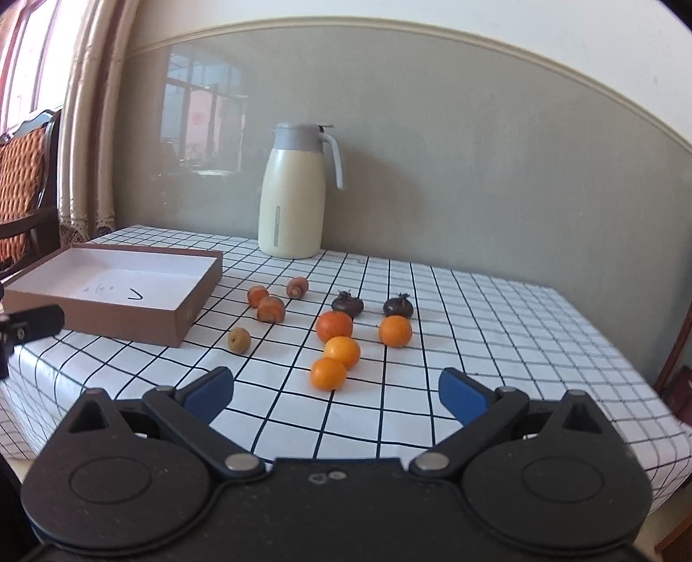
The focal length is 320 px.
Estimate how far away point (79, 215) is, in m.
0.672
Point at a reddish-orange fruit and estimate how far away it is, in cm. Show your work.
Pixel: (332, 324)
Opposite edges: (316, 329), (352, 320)
Size in pixels = √((352 - 316)² + (329 - 320)²) = 37 px
True size ≈ 4.3 cm
Depth = focal length × true size / size in pixels = 320 × 4.3 / 37 = 37.2 cm
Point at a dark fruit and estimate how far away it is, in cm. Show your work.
Pixel: (344, 303)
Opposite edges: (336, 298), (362, 311)
Size in pixels = √((362 - 336)² + (311 - 298)²) = 29 px
True size ≈ 4.0 cm
Depth = focal length × true size / size in pixels = 320 × 4.0 / 29 = 44.1 cm
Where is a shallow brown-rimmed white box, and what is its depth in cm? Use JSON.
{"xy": [135, 293], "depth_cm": 41.2}
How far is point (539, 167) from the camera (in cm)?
60.0
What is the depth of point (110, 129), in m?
0.652
